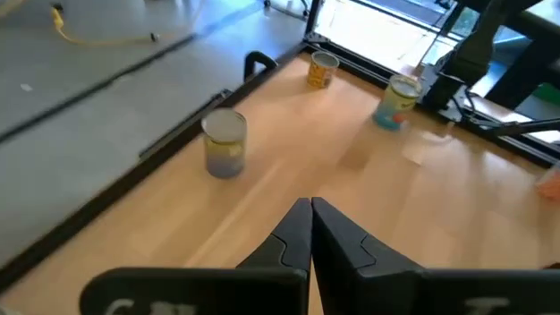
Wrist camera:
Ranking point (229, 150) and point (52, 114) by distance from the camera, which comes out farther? Point (52, 114).
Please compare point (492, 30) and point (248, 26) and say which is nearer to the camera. Point (492, 30).
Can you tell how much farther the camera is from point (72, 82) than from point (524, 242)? 1.27 m.
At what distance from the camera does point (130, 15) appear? 2.36 m.
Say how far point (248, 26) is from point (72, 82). 1.47 m.
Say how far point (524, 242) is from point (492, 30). 0.41 m.
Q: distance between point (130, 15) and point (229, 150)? 2.52 m.
